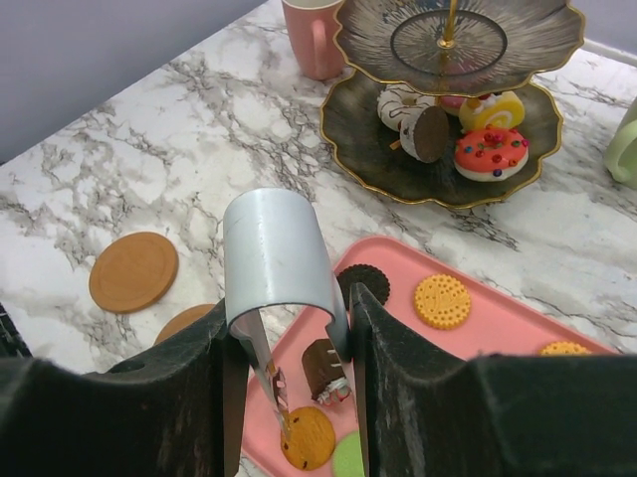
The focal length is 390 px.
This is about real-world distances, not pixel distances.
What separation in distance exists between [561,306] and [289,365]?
9.39 inches

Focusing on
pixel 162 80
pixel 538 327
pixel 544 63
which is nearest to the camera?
pixel 544 63

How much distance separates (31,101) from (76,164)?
5.12 inches

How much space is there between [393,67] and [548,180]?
21.2 cm

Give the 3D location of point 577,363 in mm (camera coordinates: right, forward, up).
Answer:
(24, 36, -11)

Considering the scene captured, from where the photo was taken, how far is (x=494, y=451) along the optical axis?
35mm

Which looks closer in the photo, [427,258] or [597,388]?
[597,388]

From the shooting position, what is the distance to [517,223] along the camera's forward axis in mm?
379

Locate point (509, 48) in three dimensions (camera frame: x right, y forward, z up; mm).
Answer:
(160, 328, 165)

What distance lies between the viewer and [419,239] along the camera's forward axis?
1.251 feet

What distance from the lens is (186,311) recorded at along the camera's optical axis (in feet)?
1.177

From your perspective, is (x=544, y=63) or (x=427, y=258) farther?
(x=427, y=258)

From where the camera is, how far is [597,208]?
0.379 m

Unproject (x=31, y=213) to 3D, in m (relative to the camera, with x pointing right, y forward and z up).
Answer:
(-0.340, 0.452, 0.033)

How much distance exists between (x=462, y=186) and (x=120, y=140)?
0.424m

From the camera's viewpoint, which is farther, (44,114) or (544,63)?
(44,114)

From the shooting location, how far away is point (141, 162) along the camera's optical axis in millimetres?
478

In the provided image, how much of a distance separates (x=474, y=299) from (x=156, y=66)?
1.921ft

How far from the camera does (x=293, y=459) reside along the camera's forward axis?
285 mm

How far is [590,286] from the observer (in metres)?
0.338

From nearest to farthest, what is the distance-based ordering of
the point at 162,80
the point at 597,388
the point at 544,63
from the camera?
the point at 597,388 → the point at 544,63 → the point at 162,80

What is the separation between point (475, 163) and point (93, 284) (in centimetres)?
39.4

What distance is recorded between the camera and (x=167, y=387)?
6.5 cm
